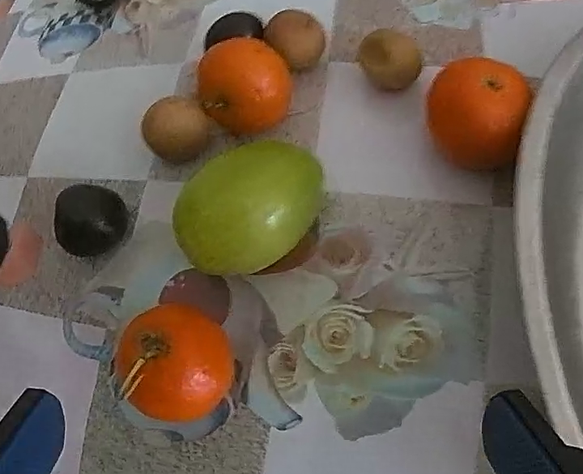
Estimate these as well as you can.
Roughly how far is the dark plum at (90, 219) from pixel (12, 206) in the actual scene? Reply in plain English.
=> Roughly 6.6 centimeters in a straight line.
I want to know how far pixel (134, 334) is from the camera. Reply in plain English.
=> It's 14.1 centimeters away.
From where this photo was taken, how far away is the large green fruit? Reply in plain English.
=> 14.7 centimeters.
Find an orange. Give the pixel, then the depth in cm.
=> (174, 360), 13.4 centimeters
